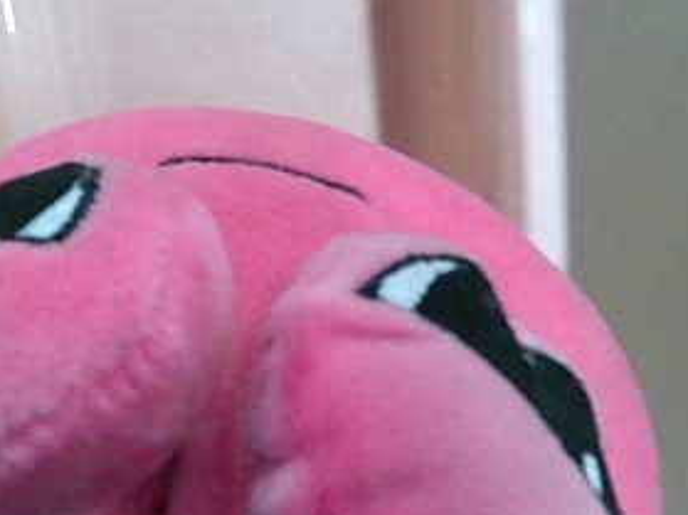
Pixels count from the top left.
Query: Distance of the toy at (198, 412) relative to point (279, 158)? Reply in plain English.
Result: The vector from point (279, 158) to the toy at (198, 412) has a length of 4.8 cm.
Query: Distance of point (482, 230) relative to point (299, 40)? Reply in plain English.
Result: The vector from point (299, 40) to point (482, 230) has a length of 29.0 cm.
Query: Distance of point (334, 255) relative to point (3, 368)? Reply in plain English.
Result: The vector from point (3, 368) to point (334, 255) has a length of 4.2 cm.
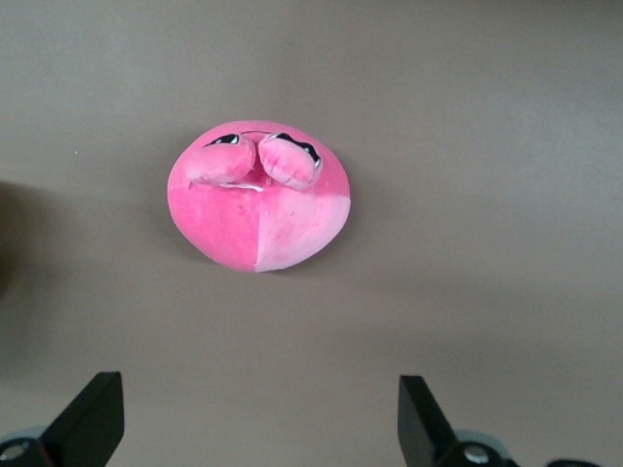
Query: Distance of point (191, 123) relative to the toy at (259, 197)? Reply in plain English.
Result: The vector from the toy at (259, 197) to point (191, 123) has a length of 18.1 cm.
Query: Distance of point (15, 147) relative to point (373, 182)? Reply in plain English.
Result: The vector from point (373, 182) to point (15, 147) has a length of 42.6 cm.
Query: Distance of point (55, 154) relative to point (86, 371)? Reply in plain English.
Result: The vector from point (86, 371) to point (55, 154) has a length of 27.2 cm.
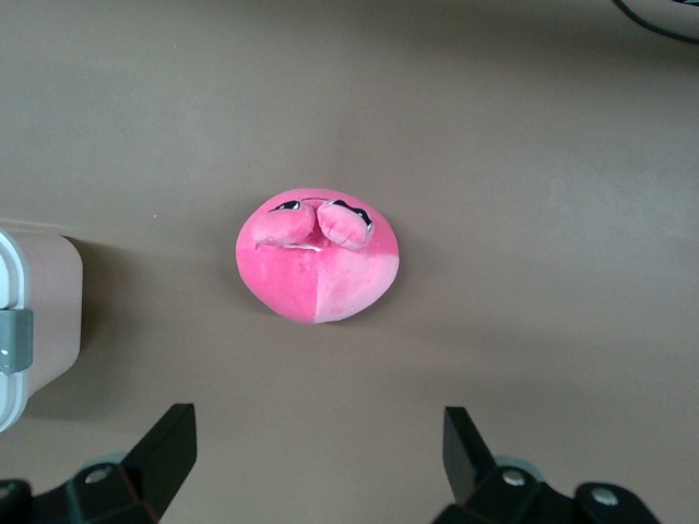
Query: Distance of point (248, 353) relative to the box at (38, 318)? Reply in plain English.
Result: The vector from the box at (38, 318) to point (248, 353) has a length of 24.2 cm.
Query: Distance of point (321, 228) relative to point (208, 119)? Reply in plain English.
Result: The vector from point (208, 119) to point (321, 228) has a length of 26.8 cm.
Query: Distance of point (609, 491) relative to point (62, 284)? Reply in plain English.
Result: The vector from point (62, 284) to point (609, 491) has a length of 57.1 cm.
